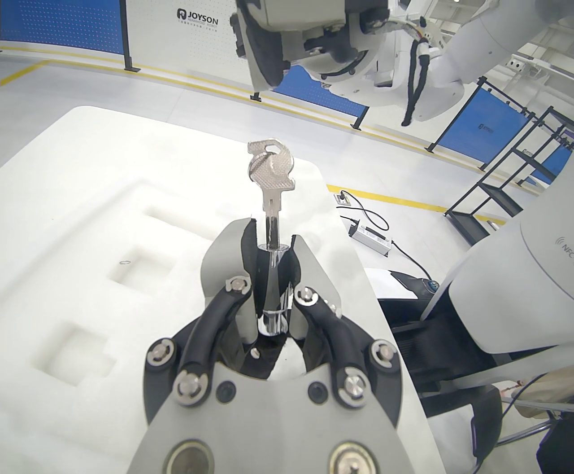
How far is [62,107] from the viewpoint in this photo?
146.8cm

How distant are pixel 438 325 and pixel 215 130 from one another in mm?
2043

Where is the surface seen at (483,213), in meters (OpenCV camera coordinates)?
(2.510, -0.334, 2.440)

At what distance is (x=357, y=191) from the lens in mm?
1928

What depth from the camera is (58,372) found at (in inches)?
5.89

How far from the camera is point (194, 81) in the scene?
2433 mm

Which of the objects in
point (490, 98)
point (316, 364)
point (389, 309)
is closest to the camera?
point (316, 364)

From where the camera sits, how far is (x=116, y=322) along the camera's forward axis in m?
0.184

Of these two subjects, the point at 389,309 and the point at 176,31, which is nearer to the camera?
the point at 389,309

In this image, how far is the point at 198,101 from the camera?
7.172 feet

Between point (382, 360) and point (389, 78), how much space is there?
0.986 ft

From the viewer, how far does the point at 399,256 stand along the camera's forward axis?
1.475 meters

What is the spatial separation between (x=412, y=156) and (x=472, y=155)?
5.033 ft

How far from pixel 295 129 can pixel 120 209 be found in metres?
2.570

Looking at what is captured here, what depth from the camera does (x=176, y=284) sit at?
0.739ft

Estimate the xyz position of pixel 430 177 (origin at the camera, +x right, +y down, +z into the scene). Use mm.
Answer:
(1990, -807, 2661)

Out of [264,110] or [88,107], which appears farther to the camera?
[264,110]
